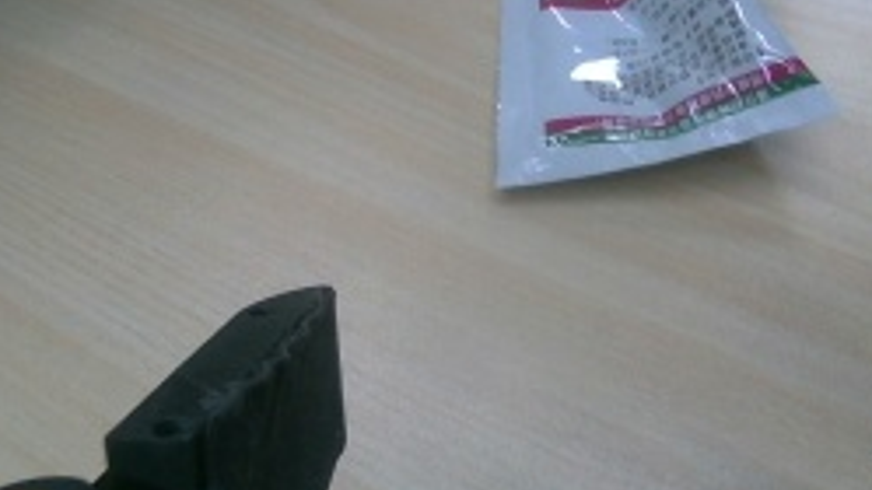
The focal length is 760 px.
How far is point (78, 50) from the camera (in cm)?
20.0
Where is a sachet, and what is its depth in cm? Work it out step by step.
Position in the image: (649, 47)
Edge pixels: (498, 91), (768, 15)
Span in the image = √((768 − 498)² + (91 − 15)²) = 280 px
Real span ≈ 6.2 cm
Depth = focal length × real span / span in the image = 760 × 6.2 / 280 = 16.8 cm
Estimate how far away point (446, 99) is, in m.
0.18
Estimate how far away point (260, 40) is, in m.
0.20
